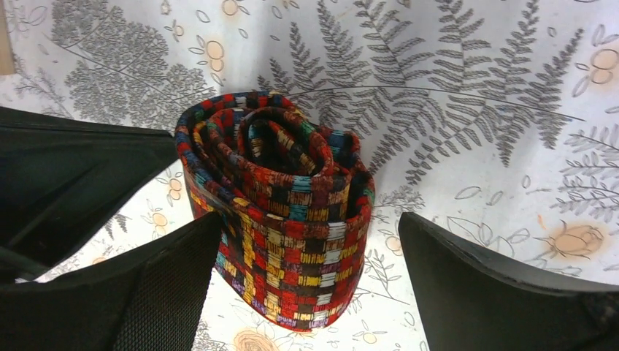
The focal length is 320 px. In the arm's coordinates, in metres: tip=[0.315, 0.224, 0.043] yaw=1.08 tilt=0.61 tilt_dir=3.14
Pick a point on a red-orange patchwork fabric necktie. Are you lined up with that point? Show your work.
Red-orange patchwork fabric necktie: at (274, 261)
Spot straight below the gripper: (310, 218)
Gap right in the picture: about -0.004 m
Gap up in the picture: about -0.002 m
Picture right, in the arm's axes = (cos(yaw), sin(yaw)) = (cos(1.08), sin(1.08)) = (0.471, 0.882)
Picture up, in the arm's axes = (-sin(yaw), cos(yaw)) = (-0.882, 0.471)
Move = gap right * picture right + gap up * picture up = -0.004 * (0.471, 0.882) + (-0.002) * (-0.882, 0.471) = (0.000, -0.004) m
Goal = tip + move = (0.315, 0.224) + (0.000, -0.004) = (0.315, 0.220) m
Length of the move = sqrt(0.000^2 + (-0.004)^2) = 0.004 m
Lined up (within 0.02 m)? 0.004 < 0.02, so yes
